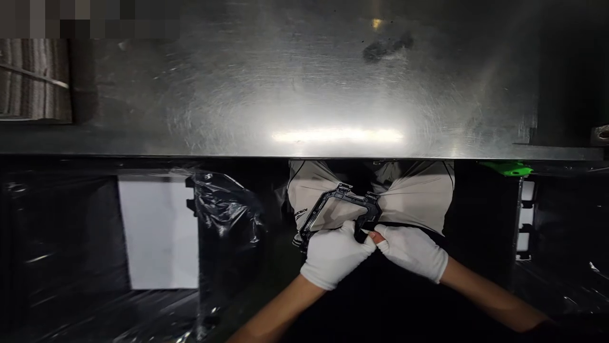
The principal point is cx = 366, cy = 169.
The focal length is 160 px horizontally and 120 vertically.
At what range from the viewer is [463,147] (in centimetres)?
26.0

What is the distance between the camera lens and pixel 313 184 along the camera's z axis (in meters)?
0.453

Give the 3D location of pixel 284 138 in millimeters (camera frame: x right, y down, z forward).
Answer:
(-126, -64, 238)

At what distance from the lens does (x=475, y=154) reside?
0.261 meters

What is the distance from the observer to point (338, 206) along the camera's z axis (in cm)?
41.7

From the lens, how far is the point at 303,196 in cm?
43.5

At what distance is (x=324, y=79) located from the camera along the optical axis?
24.0 cm

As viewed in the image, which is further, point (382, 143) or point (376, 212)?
point (376, 212)

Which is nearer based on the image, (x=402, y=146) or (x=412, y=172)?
(x=402, y=146)

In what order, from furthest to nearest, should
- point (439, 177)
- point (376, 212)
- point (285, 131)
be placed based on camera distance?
point (439, 177) → point (376, 212) → point (285, 131)

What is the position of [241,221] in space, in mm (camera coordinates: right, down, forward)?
(-288, 156, 357)

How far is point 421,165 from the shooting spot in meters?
0.405

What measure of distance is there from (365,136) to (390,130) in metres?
0.043

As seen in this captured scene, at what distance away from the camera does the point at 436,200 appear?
0.401 m

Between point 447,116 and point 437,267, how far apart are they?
318mm

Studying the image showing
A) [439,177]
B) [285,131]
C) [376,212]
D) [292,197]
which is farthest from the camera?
[292,197]

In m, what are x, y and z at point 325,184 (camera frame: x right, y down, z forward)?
(-0.122, 0.055, 0.459)

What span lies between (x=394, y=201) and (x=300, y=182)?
27.9cm

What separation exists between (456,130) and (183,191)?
28.85 inches

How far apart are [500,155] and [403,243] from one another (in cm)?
25.8

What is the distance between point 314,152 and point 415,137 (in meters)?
0.166

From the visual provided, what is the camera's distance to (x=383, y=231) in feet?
0.981

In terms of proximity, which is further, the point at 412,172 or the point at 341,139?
the point at 412,172
